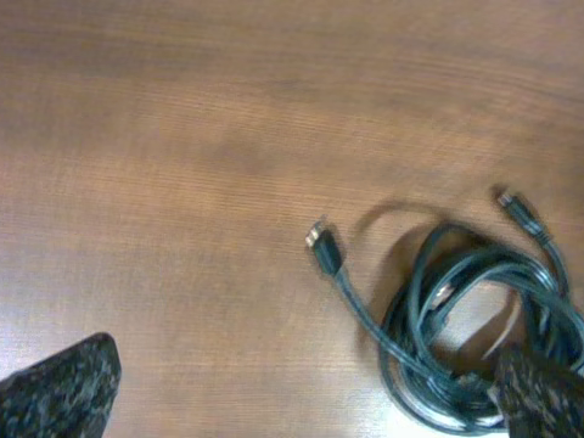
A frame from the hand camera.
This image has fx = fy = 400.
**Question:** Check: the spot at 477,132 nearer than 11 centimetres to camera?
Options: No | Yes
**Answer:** No

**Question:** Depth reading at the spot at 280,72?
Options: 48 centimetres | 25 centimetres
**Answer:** 25 centimetres

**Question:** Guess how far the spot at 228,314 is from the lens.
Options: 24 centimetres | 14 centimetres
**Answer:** 24 centimetres

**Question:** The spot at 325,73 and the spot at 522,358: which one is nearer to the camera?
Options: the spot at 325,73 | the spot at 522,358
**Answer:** the spot at 522,358

